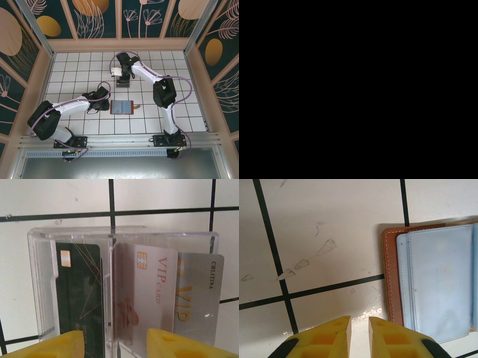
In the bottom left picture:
1. Between pixel (77, 253) and the silver VIP card @ (199, 295), what's the distance?
3.3 in
2. Ranking pixel (73, 347) and the silver VIP card @ (199, 295) by distance from the camera, which comes out farther?
the silver VIP card @ (199, 295)
3. Estimate depth: pixel (77, 253).
4.9 in
4. How far is pixel (91, 273) from me, looking through this camera?
4.9 in
